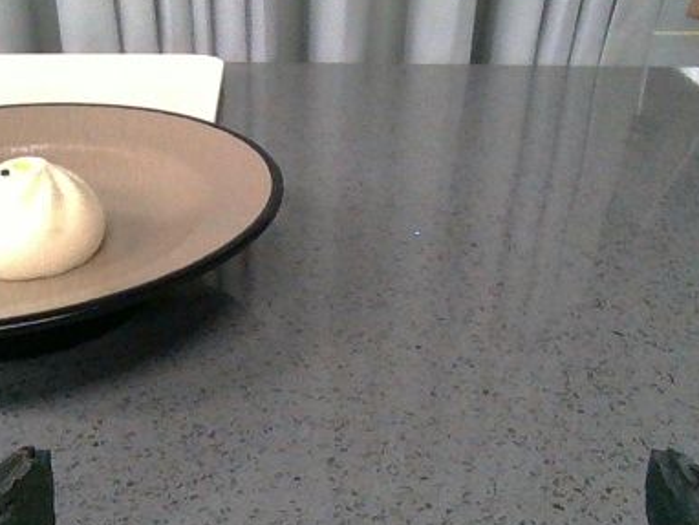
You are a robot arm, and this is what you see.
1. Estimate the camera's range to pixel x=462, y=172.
18.3 in
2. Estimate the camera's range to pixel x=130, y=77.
24.5 in
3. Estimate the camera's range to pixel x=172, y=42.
27.7 in
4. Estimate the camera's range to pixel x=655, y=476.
4.0 in
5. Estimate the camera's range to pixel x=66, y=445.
8.6 in
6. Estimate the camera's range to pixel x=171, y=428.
9.1 in
